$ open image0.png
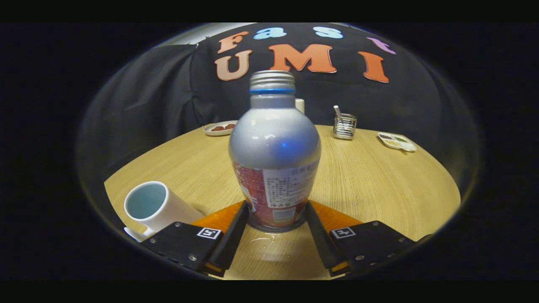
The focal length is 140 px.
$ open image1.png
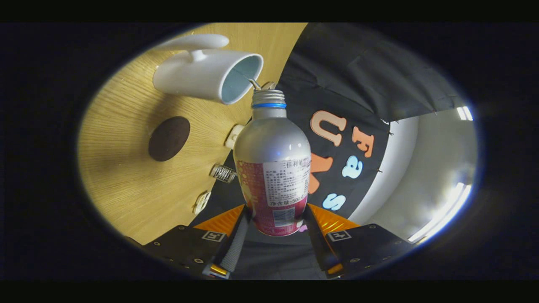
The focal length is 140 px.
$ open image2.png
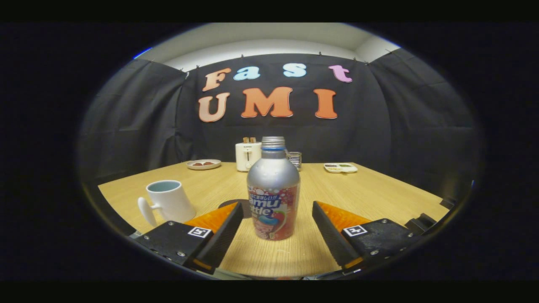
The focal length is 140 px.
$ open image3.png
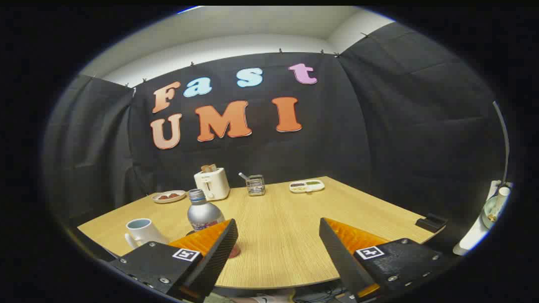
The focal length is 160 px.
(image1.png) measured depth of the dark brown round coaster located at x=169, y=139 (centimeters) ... 21
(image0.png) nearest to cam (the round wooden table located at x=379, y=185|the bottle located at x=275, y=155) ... bottle
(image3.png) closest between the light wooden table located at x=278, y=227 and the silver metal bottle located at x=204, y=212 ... silver metal bottle
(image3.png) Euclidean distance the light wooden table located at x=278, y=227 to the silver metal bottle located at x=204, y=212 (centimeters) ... 23
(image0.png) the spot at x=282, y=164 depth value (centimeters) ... 8
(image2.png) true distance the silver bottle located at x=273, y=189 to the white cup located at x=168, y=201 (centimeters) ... 20
